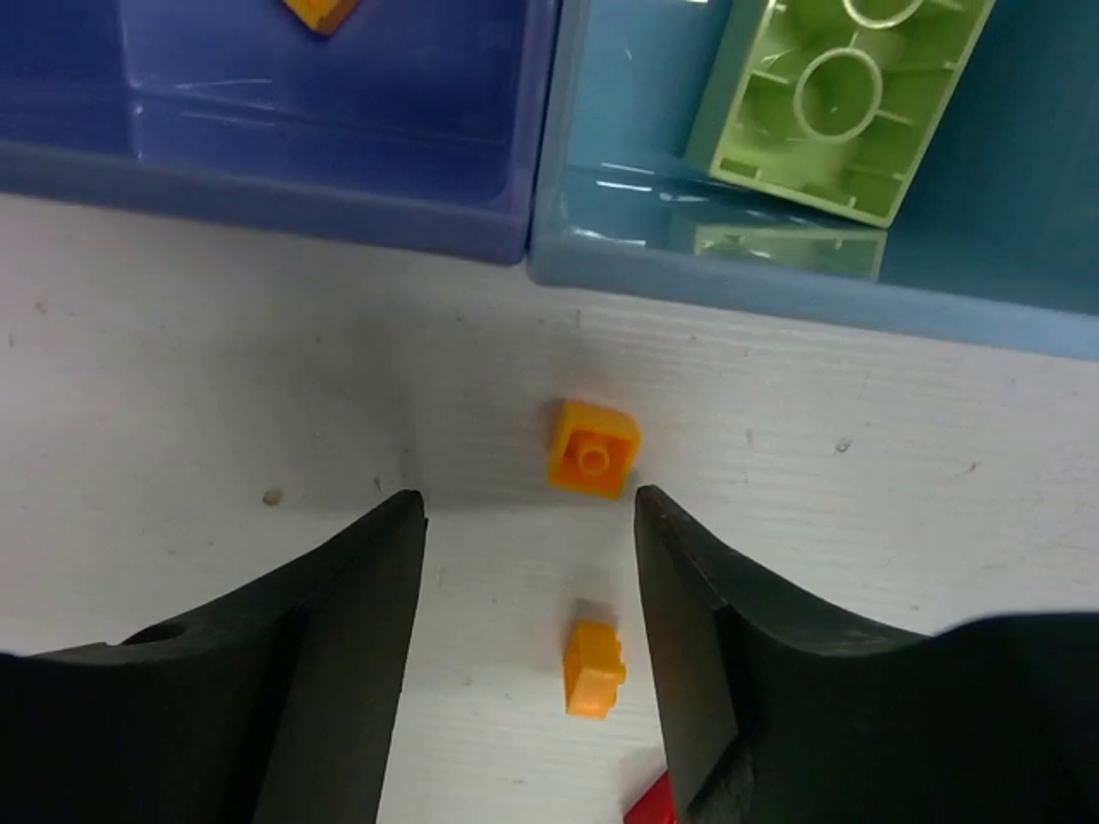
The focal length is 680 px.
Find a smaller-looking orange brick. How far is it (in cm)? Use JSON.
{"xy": [593, 656], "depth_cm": 16.2}
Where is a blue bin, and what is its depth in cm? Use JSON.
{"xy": [390, 133], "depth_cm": 11.8}
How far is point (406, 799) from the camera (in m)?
0.194
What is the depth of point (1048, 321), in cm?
6.2
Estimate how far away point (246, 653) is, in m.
0.065
